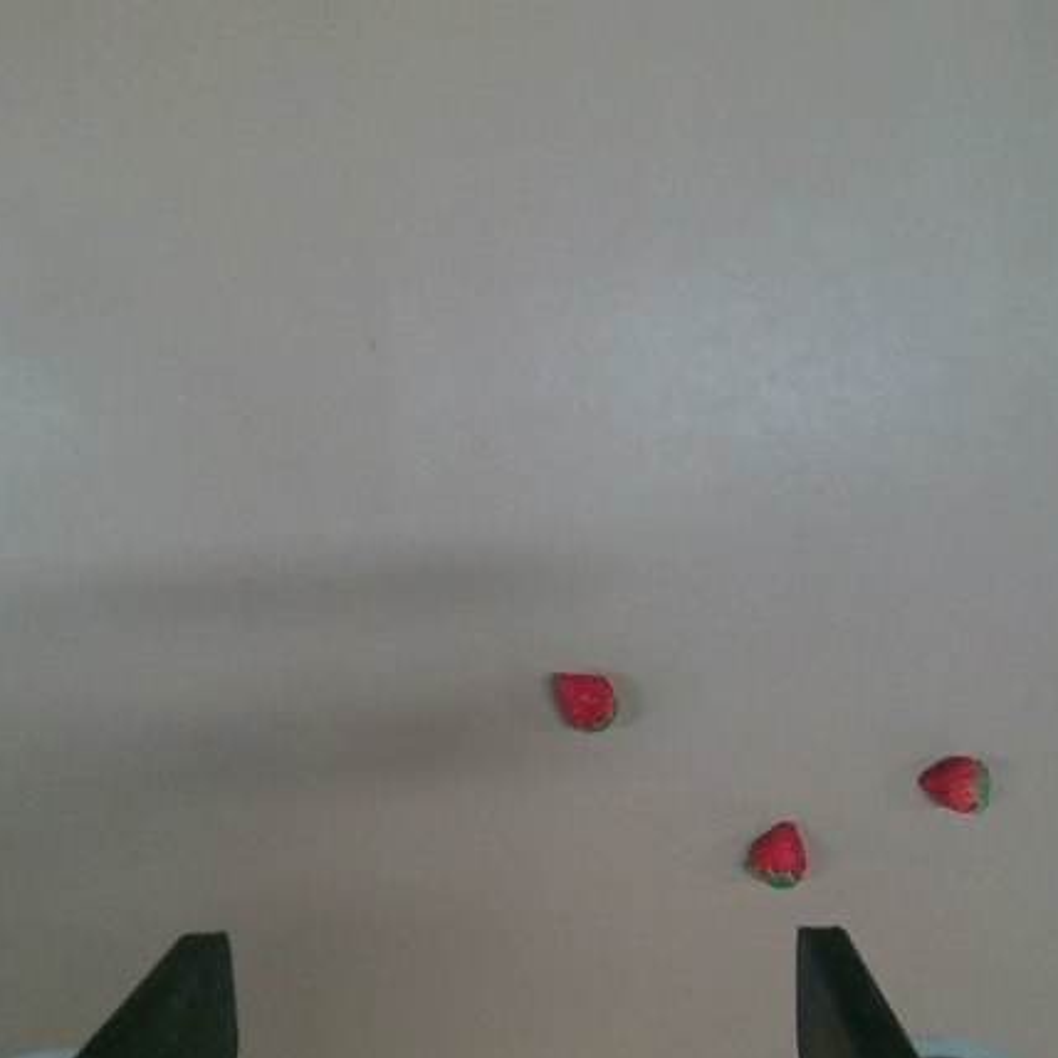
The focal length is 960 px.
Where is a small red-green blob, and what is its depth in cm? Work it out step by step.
Location: (960, 779)
Opposite edges: (920, 784), (990, 784)
Size in the image = 990 - 920 = 70 px
Physical size ≈ 3.9 cm
Depth = focal length · physical size / size in the image = 960 · 3.9 / 70 = 53.5 cm
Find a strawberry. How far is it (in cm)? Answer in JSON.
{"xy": [587, 698], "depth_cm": 55.7}
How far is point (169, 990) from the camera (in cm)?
13.0
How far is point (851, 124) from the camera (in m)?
0.512
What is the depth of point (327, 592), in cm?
55.5
